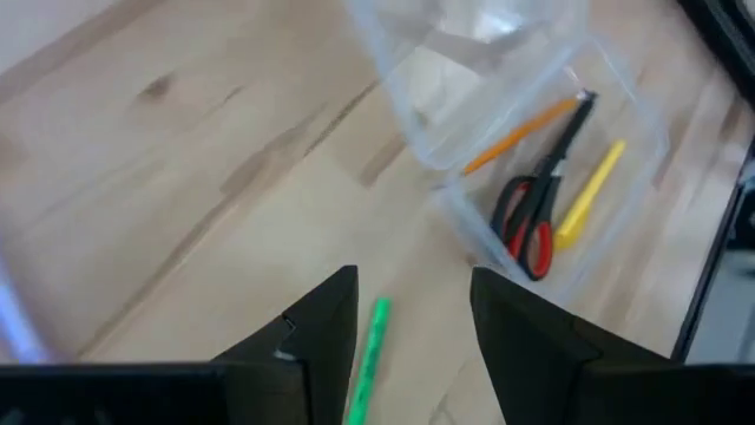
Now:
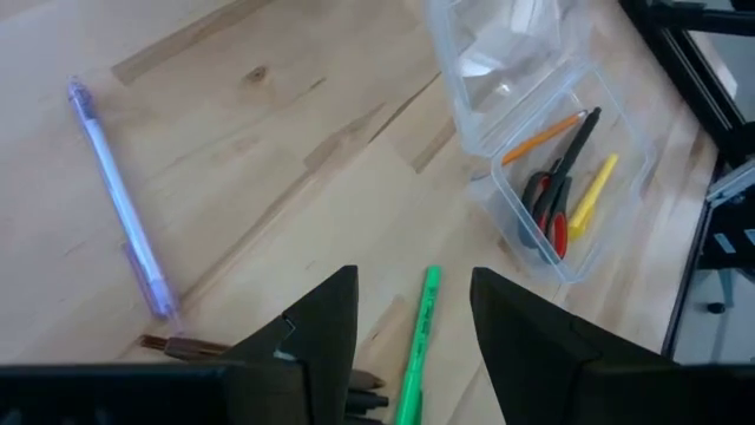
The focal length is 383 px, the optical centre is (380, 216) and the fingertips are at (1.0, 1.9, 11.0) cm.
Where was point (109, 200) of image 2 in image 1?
out of view
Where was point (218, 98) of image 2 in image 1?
[110, 118]
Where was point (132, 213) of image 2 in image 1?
[2, 274]
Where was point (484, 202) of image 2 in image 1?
[447, 217]
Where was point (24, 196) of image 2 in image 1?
out of view
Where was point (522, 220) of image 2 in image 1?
[486, 240]
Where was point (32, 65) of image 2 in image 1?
out of view
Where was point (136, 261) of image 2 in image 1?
[6, 328]
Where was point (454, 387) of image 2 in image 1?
out of view
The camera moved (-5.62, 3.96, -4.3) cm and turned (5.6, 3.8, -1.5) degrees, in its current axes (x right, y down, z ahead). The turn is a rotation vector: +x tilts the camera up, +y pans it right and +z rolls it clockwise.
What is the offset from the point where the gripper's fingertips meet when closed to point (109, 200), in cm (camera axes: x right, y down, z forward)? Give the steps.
Same point in image 1: out of view, so can't triangulate
Depth by eye ~ 20.2 cm
Right of the camera ~ -14.5 cm
Down from the camera ~ -0.9 cm
From the fingertips = (right, down, depth) - fingertips = (-14.5, -0.9, 20.2) - (1.0, 1.9, 11.0) = (-15.5, -2.8, 9.2) cm
If I closed now, would that point be between the fingertips? no
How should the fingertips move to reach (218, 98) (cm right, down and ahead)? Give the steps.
Same point in image 1: (110, 118)
Lens distortion: small
Without the rotation = (110, 118) rotated by (-5.6, -3.8, 1.5) degrees = (79, 146)
Shift in x = 79 - 218 = -139 px
Pixels from centre = 79 - 380 = -301 px
Depth = (focal length * move right - pixels from centre * move ahead) / shift = (383 * (-5.62) - (-301) * (-4.3)) / (-139) = (-2152.46 - 1294.3) / (-139) = -3446.76 / (-139) = 24.8 cm
Right of the camera = (x - centre x) * depth / focal length = (218 - 380) * 24.8 / 383 = -10.5 cm
Down from the camera = (y - centre y) * depth / focal length = (98 - 216) * 24.8 / 383 = -7.6 cm
From the fingertips = (right, down, depth) - fingertips = (-10.5, -7.6, 24.8) - (1.0, 1.9, 11.0) = (-11.5, -9.5, 13.8) cm
If I closed now, would that point be between the fingertips? no
